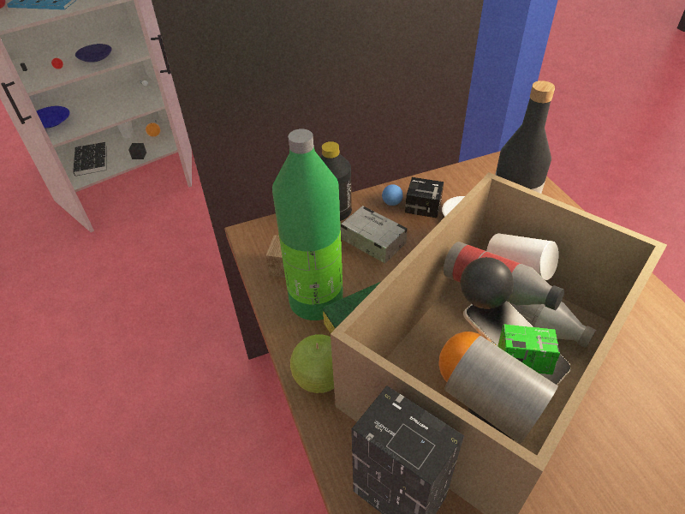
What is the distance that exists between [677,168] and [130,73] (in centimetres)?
239.2

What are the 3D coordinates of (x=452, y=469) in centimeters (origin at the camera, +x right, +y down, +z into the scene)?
(11.9, 22.9, 58.8)

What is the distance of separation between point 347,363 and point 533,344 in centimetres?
22.9

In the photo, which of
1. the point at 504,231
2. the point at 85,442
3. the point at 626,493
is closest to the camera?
the point at 626,493

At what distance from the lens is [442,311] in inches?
33.78

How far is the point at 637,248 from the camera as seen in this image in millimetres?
732

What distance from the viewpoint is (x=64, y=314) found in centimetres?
181.5

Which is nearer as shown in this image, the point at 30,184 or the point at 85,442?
the point at 85,442

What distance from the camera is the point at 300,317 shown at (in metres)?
0.860

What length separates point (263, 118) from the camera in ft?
3.707

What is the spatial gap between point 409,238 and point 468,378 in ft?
1.358

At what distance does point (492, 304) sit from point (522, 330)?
1.96 inches

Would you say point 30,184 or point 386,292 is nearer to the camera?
point 386,292

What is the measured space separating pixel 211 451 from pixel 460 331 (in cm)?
93.2

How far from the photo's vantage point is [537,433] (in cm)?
71.5

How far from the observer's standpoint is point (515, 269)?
725mm

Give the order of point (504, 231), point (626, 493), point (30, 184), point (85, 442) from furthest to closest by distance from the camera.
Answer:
point (30, 184)
point (85, 442)
point (504, 231)
point (626, 493)

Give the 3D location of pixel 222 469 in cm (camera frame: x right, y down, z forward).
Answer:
(-31.8, 56.0, 143.9)

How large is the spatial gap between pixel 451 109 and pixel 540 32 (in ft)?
2.197

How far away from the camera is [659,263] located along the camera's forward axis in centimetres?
190.4

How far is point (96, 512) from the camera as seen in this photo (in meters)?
1.370

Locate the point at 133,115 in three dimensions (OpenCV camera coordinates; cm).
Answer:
(-86.0, -58.2, 223.6)

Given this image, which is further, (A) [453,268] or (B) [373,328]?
(A) [453,268]
